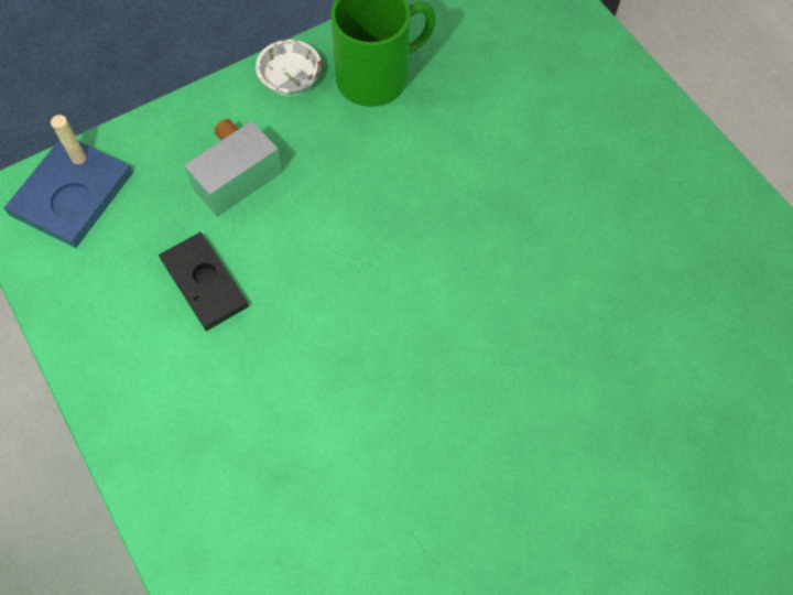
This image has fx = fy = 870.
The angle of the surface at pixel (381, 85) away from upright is 0°.
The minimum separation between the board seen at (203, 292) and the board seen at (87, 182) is 7 cm.
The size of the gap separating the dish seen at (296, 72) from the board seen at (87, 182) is 15 cm.
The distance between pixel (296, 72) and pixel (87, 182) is 23 cm.
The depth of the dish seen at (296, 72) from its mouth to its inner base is 1 cm.
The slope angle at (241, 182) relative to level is 90°.
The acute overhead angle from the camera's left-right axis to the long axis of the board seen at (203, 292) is 56°.
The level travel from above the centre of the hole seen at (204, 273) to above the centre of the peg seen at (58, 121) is 17 cm.
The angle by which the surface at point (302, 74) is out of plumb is 90°.
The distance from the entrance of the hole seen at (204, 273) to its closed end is 1 cm.
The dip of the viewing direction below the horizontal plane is 65°.
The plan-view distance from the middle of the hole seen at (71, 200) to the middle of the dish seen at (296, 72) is 25 cm.
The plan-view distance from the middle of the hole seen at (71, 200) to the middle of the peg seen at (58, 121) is 5 cm.
